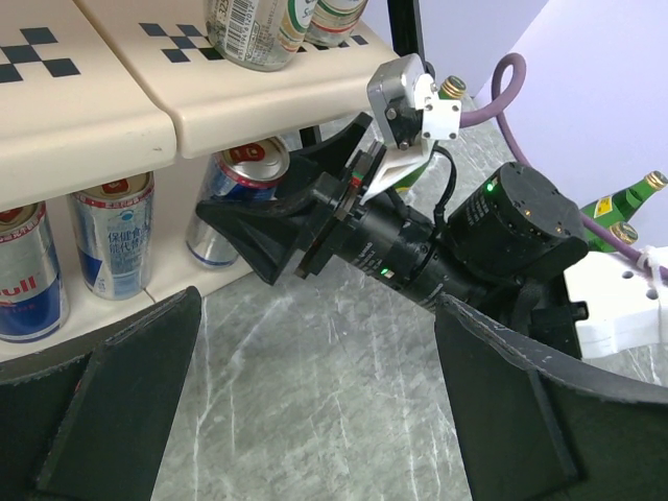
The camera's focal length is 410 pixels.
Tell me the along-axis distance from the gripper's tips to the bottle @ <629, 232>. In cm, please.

22.2 centimetres

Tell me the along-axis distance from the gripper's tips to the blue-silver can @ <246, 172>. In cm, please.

13.2 centimetres

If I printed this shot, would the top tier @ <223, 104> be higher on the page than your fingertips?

yes

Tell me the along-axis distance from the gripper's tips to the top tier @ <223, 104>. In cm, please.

12.3 centimetres

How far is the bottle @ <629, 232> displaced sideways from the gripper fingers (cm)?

32.8 centimetres right

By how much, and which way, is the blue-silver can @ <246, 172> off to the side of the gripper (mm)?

53 millimetres left

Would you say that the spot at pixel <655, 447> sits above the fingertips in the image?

no

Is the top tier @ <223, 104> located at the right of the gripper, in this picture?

no

